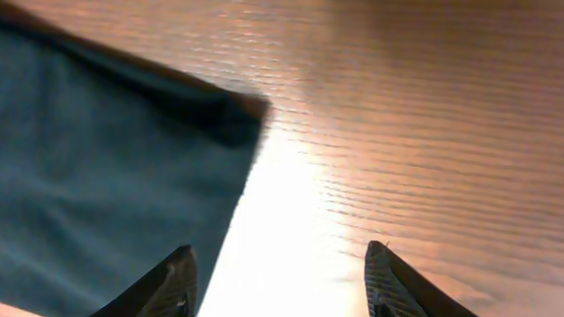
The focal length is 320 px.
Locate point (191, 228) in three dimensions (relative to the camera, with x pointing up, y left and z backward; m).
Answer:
(-0.042, 0.054, -0.192)

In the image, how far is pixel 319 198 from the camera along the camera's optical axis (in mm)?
183

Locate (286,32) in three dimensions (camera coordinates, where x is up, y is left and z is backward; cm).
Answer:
(6.2, -0.2, -15.7)

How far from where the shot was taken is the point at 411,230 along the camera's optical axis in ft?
0.603

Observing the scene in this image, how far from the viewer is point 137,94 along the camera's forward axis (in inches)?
6.78

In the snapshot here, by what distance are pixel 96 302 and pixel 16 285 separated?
0.183ft

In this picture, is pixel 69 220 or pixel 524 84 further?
pixel 69 220

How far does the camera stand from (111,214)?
0.628 feet

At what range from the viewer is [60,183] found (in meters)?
0.188

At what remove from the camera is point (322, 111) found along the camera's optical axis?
0.168 m

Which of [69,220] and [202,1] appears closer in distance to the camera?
[202,1]

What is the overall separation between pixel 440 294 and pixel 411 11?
0.431ft

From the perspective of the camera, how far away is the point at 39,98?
17.5 cm

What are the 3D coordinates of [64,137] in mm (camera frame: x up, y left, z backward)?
(12, 124, -179)

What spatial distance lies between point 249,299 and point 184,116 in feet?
0.410

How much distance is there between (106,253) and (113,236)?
14mm

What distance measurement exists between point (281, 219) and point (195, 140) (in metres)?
0.067

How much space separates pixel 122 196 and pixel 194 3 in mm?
115

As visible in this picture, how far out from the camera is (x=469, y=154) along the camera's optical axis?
0.167 meters

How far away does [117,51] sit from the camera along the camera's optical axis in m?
0.168

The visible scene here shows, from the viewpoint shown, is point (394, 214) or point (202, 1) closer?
point (202, 1)
